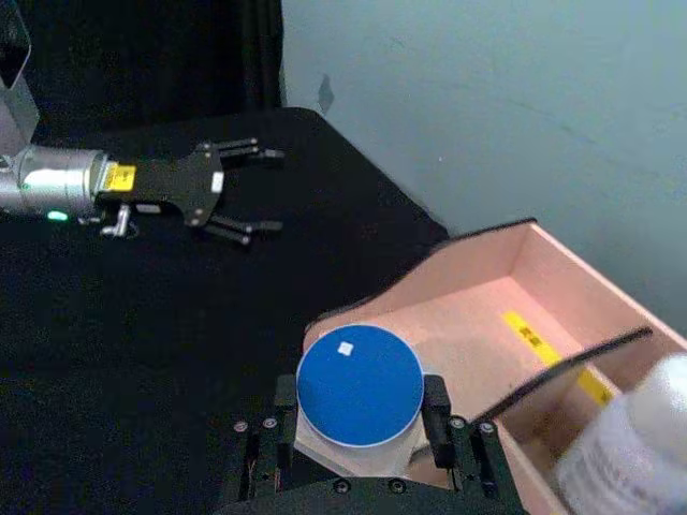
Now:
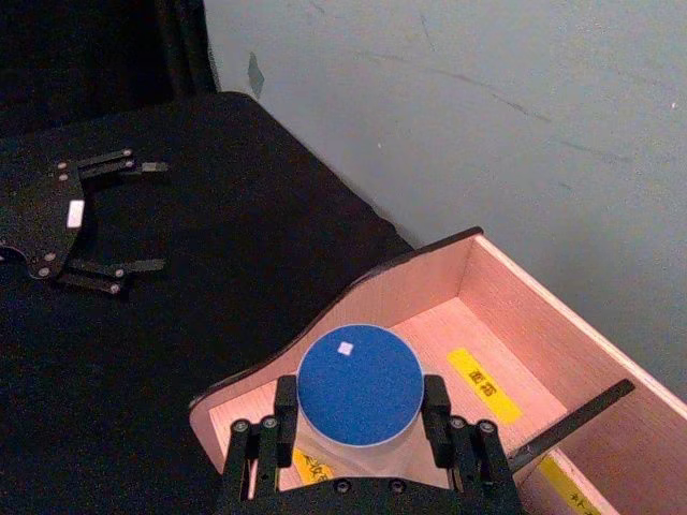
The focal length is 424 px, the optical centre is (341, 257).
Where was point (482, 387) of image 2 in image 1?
[530, 340]
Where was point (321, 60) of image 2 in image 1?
[393, 85]
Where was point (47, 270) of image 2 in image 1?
[197, 221]
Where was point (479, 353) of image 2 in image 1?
[528, 314]
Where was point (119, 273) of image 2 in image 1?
[248, 229]
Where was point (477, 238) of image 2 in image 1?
[532, 226]
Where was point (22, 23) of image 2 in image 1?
[133, 39]
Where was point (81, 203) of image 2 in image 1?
[221, 174]
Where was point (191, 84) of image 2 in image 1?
[261, 99]
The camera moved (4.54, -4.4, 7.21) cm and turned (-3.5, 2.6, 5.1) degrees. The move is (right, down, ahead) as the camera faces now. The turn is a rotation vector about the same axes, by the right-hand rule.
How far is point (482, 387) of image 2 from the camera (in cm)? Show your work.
In image 1: (530, 340)
Lens distortion: small
Corrected for the turn = (530, 340) rotated by (3.5, -2.6, -5.1) degrees = (511, 296)
Shift in y = 296 - 387 = -91 px
Pixels from centre = 296 - 257 = 39 px
Depth = (focal length * move down - pixels from centre * move ahead) / shift = (424 * (-4.4) - 39 * 7.21) / (-91) = (-1865.6 - 281.19) / (-91) = -2146.79 / (-91) = 23.6 cm
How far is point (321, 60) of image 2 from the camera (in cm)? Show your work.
In image 1: (393, 85)
Lens distortion: small
Corrected for the turn = (393, 85) rotated by (3.5, -2.6, -5.1) degrees = (358, 52)
Shift in x = 358 - 321 = 37 px
Pixels from centre = 358 - 341 = 17 px
Depth = (focal length * move right - pixels from centre * move ahead) / shift = (424 * 4.54 - 17 * 7.21) / 37 = (1924.96 - 122.57) / 37 = 1802.39 / 37 = 48.7 cm
